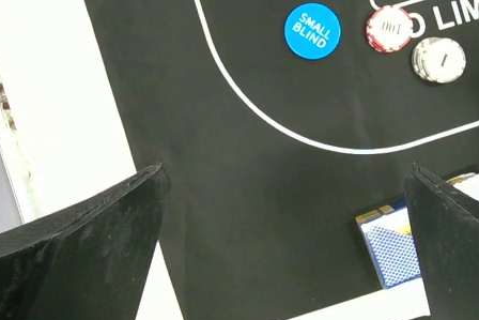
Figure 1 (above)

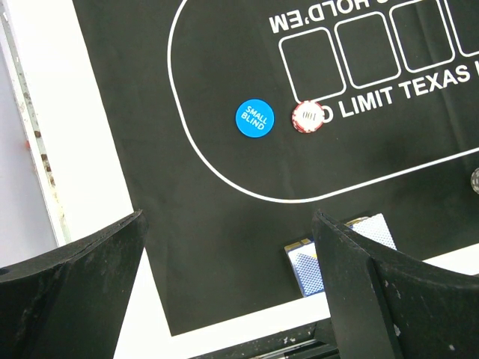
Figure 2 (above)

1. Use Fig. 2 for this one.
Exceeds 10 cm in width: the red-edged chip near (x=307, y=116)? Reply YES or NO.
NO.
